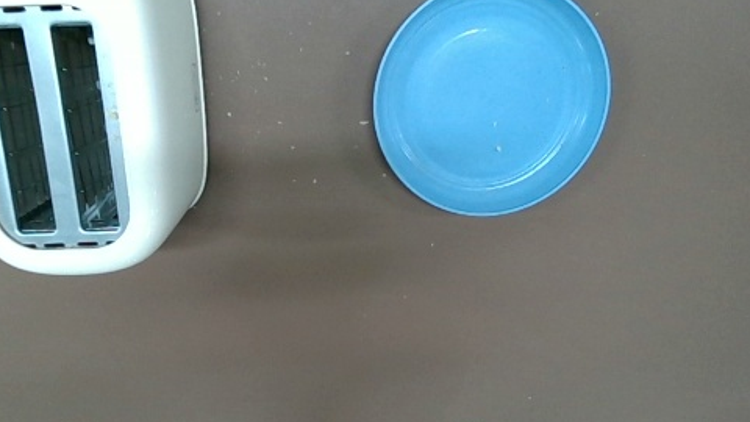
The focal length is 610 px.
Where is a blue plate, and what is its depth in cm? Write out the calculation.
Pixel: (492, 80)
Edges: (375, 96), (608, 96)
Size in the image = 608 − 375 = 233 px
Physical size ≈ 19.5 cm
Depth = focal length × physical size ÷ size in the image = 610 × 19.5 ÷ 233 = 51.1 cm
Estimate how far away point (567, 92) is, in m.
0.518
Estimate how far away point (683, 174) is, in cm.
54.8
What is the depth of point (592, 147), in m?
0.515
